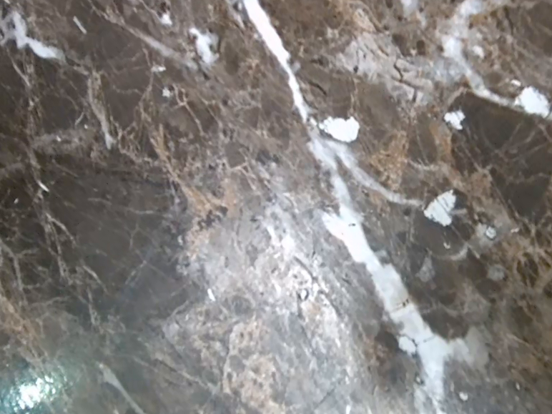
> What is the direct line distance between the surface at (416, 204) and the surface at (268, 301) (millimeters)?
About 56 mm.
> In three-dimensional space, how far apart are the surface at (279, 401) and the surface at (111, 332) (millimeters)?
About 64 mm.
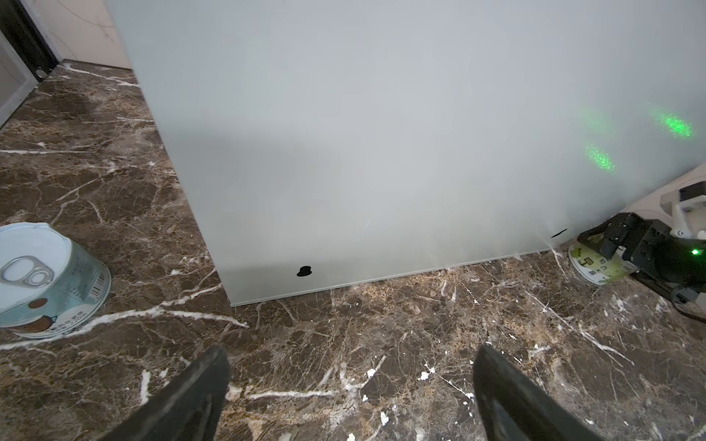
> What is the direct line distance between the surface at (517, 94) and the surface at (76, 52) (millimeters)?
About 663 mm.
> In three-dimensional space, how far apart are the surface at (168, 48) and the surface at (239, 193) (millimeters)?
About 68 mm.
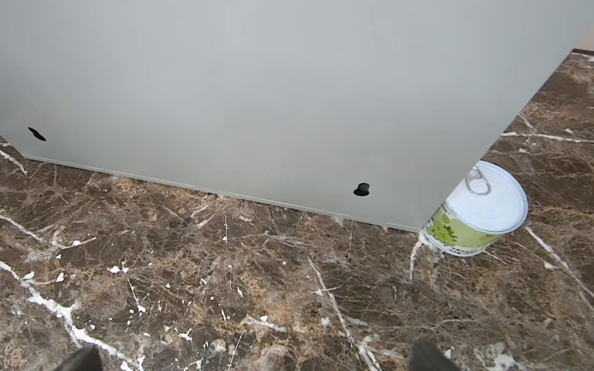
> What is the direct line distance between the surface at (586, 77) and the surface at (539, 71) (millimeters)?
About 420 mm.
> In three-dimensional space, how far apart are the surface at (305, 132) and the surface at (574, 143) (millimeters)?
About 381 mm.
